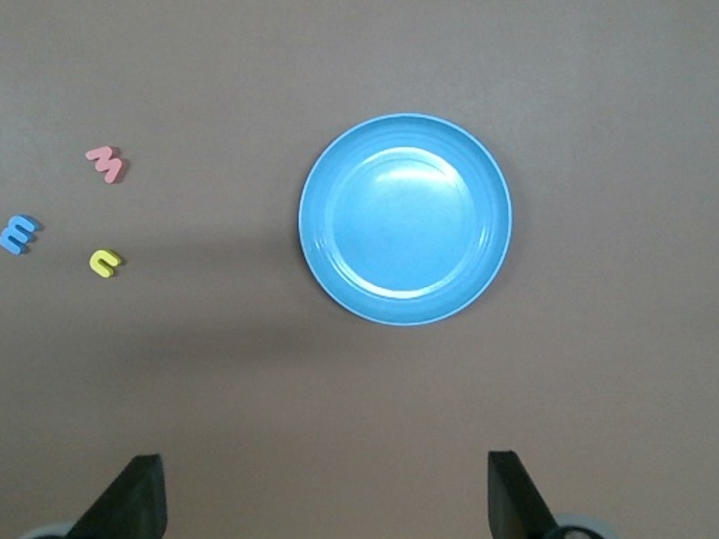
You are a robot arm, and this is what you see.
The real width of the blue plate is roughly 19.7 centimetres.
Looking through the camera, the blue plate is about 52.3 centimetres away.
